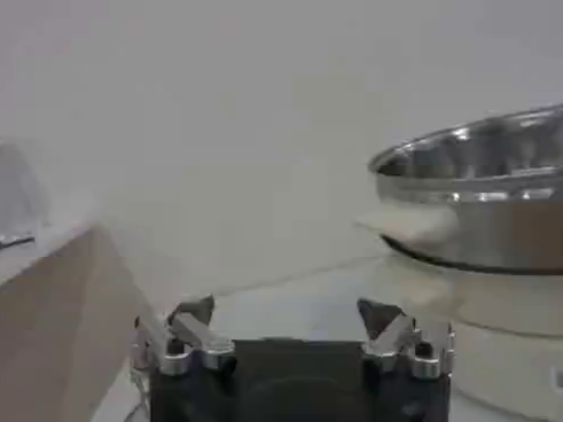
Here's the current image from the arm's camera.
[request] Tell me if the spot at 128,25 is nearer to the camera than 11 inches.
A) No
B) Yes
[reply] A) No
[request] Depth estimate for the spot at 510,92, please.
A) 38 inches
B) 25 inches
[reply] B) 25 inches
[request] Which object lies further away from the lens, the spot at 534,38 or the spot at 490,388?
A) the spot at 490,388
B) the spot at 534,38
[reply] B) the spot at 534,38
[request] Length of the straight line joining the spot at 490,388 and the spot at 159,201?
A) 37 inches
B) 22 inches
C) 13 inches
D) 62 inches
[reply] B) 22 inches
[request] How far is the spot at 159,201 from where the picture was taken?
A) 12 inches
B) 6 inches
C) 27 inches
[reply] C) 27 inches
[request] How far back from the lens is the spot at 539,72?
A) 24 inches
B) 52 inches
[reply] A) 24 inches
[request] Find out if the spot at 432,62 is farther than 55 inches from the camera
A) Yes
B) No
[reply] B) No
